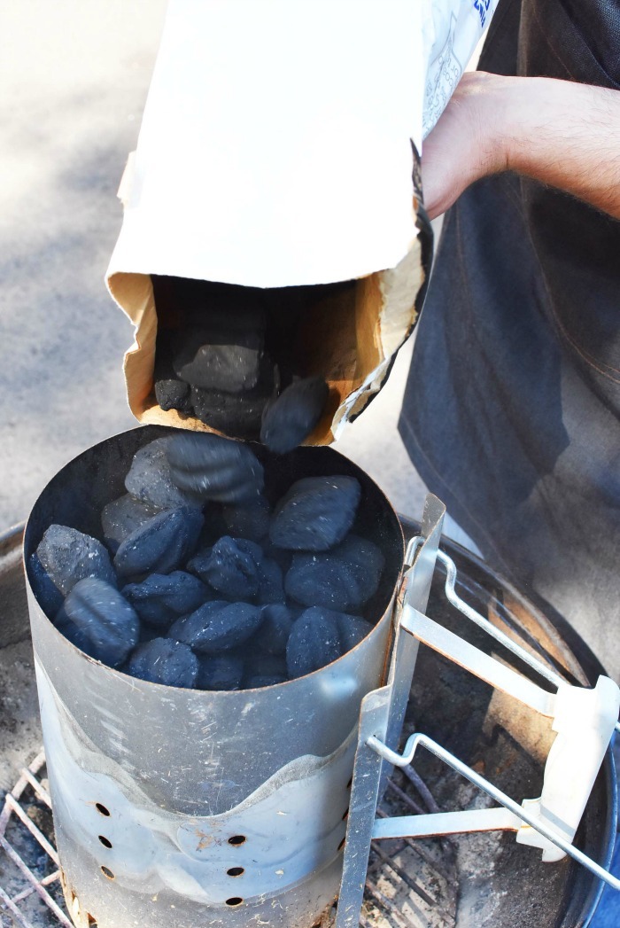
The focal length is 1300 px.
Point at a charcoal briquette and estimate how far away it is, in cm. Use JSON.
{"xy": [337, 575], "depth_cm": 66.7}
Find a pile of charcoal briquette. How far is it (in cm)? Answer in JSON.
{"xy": [213, 572], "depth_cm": 65.7}
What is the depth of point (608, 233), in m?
0.782
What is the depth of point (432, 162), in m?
0.625
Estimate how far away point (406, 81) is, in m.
0.521
